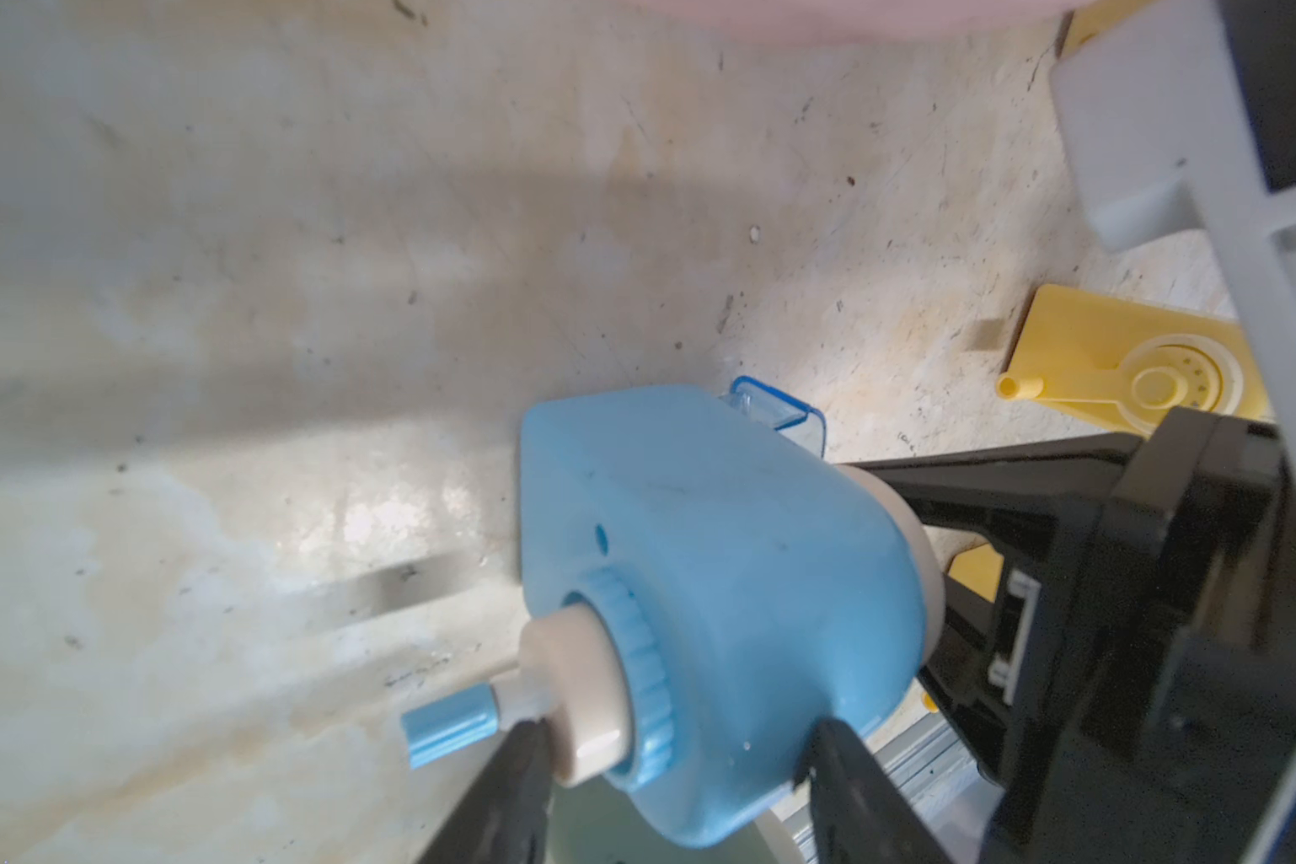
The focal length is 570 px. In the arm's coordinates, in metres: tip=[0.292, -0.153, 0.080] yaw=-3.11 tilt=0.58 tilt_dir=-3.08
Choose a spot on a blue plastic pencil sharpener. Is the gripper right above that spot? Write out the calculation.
Blue plastic pencil sharpener: pixel (709, 582)
Going straight down, the gripper lands at: (655, 725)
Offset right in the image ≈ 0.011 m
Offset up in the image ≈ 0.023 m
Image right, in the arm's axes = (cos(yaw), sin(yaw)) = (cos(-3.11), sin(-3.11)) = (-1.000, -0.032)
Image up, in the arm's axes = (-sin(yaw), cos(yaw)) = (0.032, -1.000)
Move = offset right · image right + offset up · image up = 0.011 · (-1.000, -0.032) + 0.023 · (0.032, -1.000) = (-0.010, -0.023) m
Target = tip + move = (0.292, -0.153) + (-0.010, -0.023) = (0.282, -0.176) m
Length of the move = √((-0.010)² + (-0.023)²) = 0.025 m
Lined up (within 0.02 m)? 0.025 ≥ 0.02, so no
